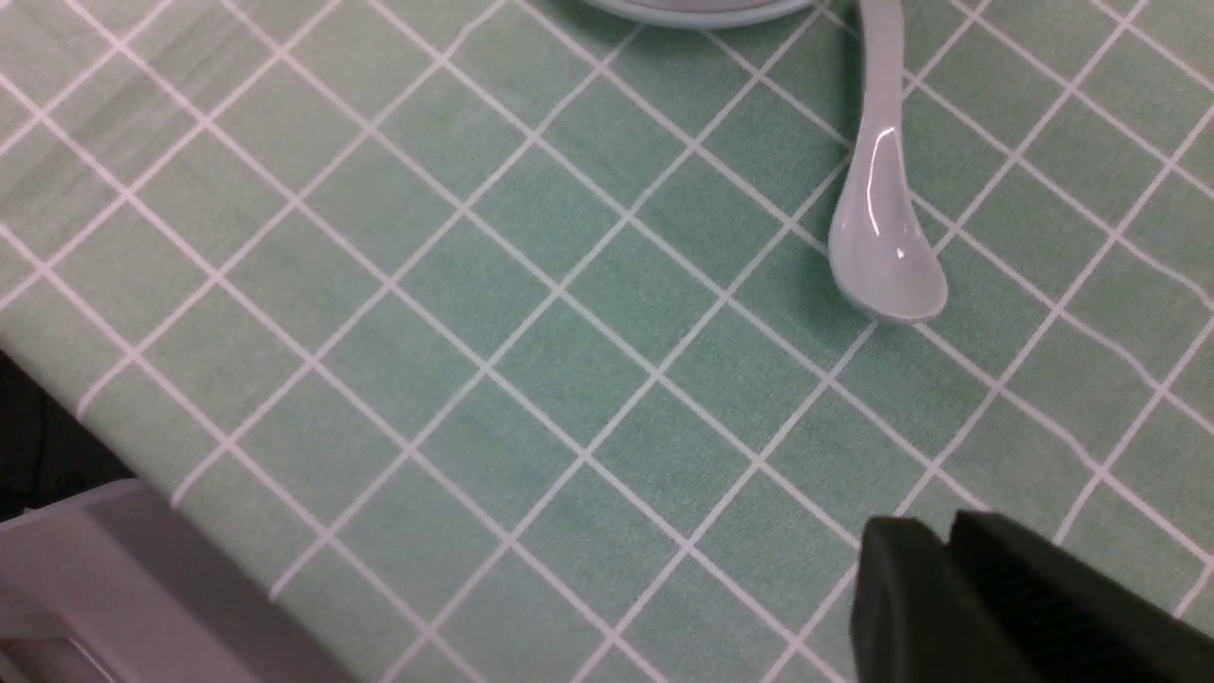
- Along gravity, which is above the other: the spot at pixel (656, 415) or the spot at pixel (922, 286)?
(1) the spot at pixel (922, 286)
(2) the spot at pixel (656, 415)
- (1)
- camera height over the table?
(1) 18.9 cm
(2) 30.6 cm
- (2)
